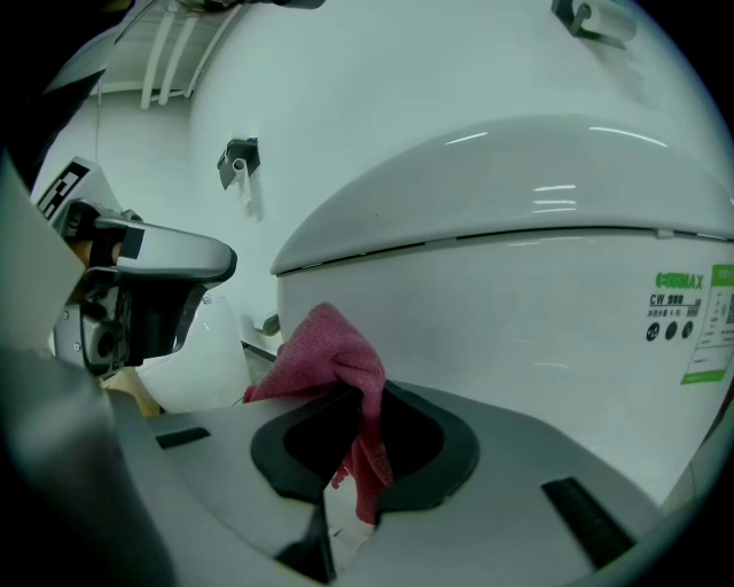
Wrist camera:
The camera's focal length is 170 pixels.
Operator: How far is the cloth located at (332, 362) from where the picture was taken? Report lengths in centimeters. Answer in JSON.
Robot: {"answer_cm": 9.7}
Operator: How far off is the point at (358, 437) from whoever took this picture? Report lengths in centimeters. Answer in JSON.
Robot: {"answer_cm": 9.3}
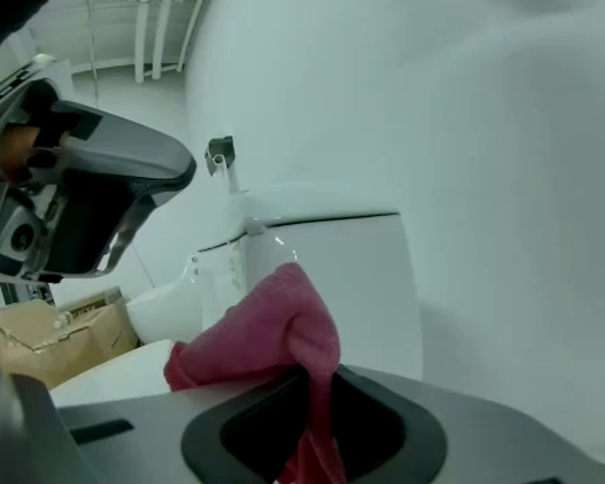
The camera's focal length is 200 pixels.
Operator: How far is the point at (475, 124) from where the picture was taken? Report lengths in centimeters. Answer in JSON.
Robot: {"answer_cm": 21.7}
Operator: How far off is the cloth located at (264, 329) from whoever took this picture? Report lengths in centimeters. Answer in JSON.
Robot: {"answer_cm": 9.3}
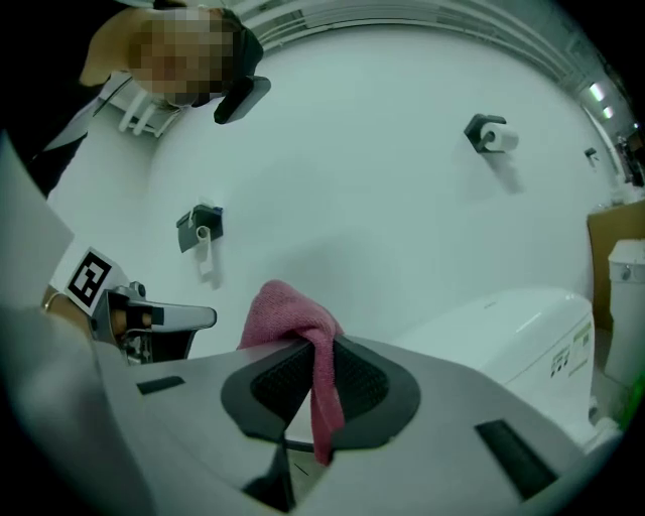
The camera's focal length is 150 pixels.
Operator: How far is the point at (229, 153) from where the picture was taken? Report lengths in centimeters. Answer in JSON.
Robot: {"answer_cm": 54.4}
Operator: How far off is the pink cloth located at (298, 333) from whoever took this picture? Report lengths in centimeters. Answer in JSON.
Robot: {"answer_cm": 9.7}
